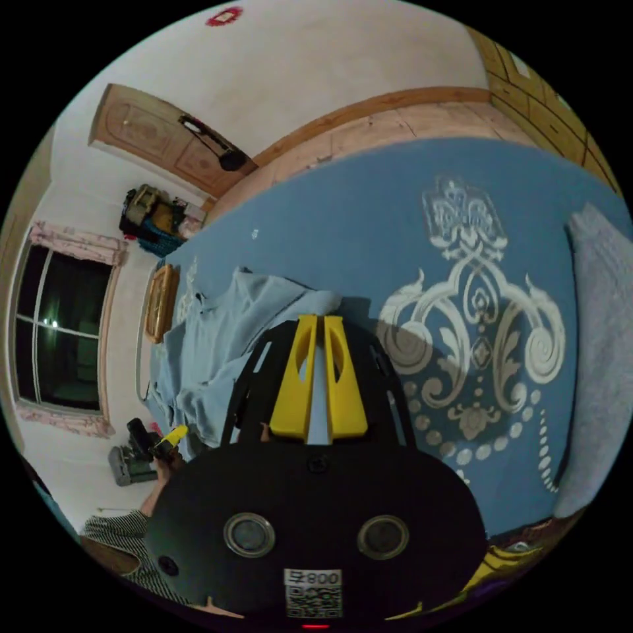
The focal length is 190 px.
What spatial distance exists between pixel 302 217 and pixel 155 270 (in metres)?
0.94

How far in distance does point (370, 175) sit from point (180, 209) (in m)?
2.65

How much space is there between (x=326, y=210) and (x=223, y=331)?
28.5 centimetres

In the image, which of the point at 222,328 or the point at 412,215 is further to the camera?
the point at 222,328

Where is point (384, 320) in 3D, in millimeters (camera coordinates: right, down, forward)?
(70, -3, 188)

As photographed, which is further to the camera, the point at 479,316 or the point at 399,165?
the point at 399,165

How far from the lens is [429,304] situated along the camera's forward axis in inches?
6.53

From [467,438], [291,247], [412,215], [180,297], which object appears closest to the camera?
[467,438]

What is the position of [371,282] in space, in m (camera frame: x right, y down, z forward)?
(0.060, -0.045, 0.201)

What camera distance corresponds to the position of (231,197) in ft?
5.31

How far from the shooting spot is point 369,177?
0.22 metres

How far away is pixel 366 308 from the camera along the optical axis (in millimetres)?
200

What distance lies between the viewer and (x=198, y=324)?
40.9 cm

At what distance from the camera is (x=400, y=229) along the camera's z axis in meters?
0.19

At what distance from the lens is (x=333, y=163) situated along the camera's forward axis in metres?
0.25

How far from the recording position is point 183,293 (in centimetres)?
53.6

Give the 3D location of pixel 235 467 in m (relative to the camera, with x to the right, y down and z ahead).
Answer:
(-0.024, 0.043, 0.041)

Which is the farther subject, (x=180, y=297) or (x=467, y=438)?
(x=180, y=297)

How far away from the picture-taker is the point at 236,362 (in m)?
0.28

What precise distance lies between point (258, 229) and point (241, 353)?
0.24 m

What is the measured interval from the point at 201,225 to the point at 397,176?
8.574 feet

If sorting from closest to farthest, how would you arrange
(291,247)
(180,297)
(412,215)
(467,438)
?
(467,438)
(412,215)
(291,247)
(180,297)

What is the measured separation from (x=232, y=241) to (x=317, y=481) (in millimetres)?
456
